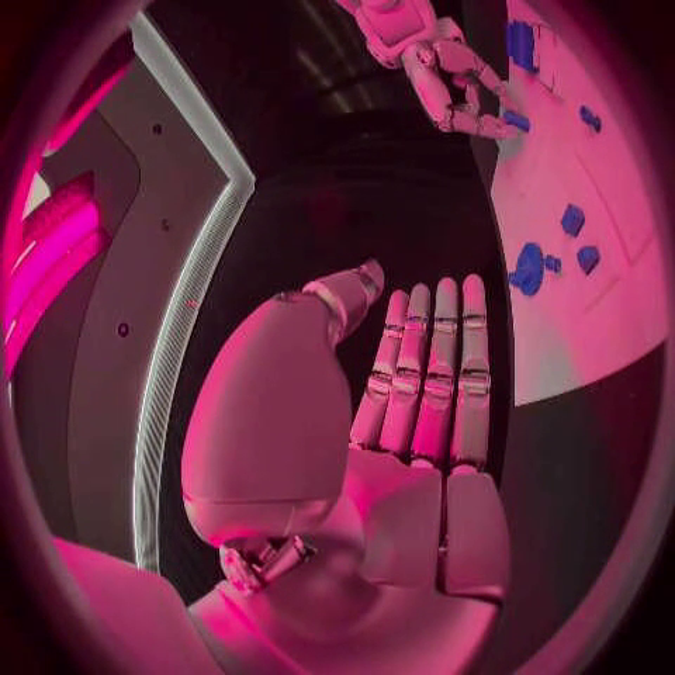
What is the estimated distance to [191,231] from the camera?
1.191 meters

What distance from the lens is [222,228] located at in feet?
4.503

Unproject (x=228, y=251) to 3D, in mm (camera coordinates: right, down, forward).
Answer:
(-886, -553, 1321)

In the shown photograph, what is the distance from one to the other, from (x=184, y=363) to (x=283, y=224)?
1.087 meters

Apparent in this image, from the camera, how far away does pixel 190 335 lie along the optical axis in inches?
47.84

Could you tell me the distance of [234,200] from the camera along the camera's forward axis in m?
1.420

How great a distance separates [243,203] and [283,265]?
1072mm

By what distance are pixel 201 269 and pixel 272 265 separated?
2.620 ft

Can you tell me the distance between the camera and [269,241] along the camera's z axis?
3.536ft

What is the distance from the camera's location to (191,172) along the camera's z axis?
1.071m

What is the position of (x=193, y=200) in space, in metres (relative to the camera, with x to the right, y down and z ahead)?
(-1.207, -0.909, 1.149)

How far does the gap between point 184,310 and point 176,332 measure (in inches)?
6.10

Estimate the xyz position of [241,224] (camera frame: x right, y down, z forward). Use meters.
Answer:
(-0.818, -0.757, 1.368)

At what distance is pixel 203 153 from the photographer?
110.1 cm

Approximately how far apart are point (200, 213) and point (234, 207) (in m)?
0.316

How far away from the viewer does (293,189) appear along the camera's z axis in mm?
1144

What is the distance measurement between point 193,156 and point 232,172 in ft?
1.304

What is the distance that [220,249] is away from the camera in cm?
136.9
